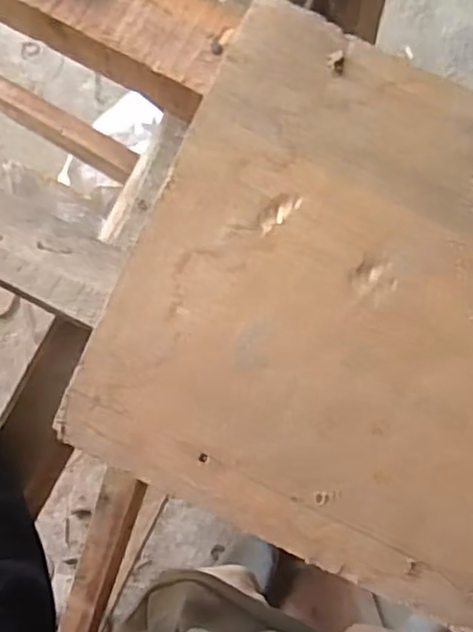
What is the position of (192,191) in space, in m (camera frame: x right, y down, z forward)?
(-0.029, -0.078, 0.471)

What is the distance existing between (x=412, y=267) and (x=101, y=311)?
0.210 metres

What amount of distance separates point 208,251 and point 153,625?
0.301 metres

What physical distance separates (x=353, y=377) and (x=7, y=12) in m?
0.359

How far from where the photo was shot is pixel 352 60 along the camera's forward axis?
0.492 meters

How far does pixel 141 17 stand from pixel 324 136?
15.4 cm

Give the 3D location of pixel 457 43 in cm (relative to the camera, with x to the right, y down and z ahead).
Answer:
(48.7, -57.7, 157.6)

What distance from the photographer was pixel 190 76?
499 mm

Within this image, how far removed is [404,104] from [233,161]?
0.124m

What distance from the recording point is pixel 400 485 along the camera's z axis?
425 mm

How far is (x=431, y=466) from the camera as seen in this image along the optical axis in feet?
1.403

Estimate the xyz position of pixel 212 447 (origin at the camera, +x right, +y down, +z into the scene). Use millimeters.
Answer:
(-16, 89, 435)

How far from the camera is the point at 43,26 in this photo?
53.2 centimetres

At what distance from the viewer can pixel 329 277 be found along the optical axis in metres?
0.458

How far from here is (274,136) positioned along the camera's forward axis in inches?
18.81

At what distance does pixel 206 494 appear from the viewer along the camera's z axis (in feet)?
1.410

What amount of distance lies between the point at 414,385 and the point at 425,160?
15.4 cm

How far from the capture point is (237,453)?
1.426 ft
